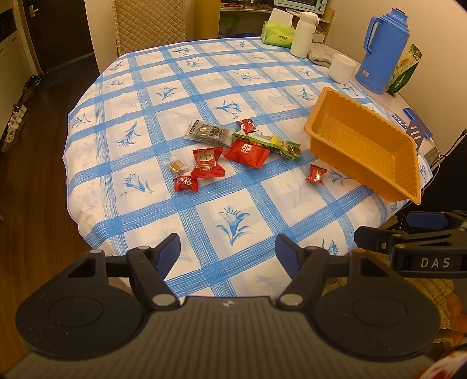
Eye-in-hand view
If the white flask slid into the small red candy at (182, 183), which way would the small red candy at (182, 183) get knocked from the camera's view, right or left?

left

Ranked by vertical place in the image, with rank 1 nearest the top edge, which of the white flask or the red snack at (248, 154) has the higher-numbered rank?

the red snack

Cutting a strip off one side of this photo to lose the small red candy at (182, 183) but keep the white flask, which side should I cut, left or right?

left

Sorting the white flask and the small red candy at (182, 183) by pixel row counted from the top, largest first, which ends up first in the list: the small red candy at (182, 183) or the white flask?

the small red candy

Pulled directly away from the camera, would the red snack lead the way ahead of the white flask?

no

